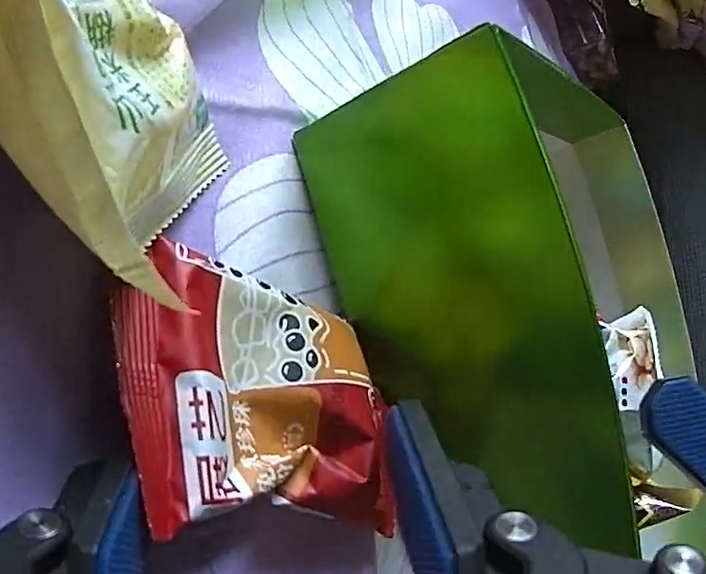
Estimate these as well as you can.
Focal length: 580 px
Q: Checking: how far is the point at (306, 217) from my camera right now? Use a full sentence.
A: The point at (306, 217) sits 0.166 m from the camera.
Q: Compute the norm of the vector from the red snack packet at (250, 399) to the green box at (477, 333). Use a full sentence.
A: The Euclidean distance from the red snack packet at (250, 399) to the green box at (477, 333) measures 0.060 m.
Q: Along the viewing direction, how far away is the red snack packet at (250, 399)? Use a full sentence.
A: In this image, the depth of the red snack packet at (250, 399) is roughly 0.115 m.
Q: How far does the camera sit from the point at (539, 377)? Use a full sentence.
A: The point at (539, 377) lies at roughly 0.134 m from the camera.
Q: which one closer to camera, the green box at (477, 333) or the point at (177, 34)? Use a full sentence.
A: Looking at the green box at (477, 333) and the point at (177, 34), what sits nearer the lens is the point at (177, 34).
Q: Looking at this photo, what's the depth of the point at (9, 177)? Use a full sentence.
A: The distance between the lens and the point at (9, 177) is 0.098 m.
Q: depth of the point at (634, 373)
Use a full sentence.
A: The scene depth at the point at (634, 373) is 0.187 m.
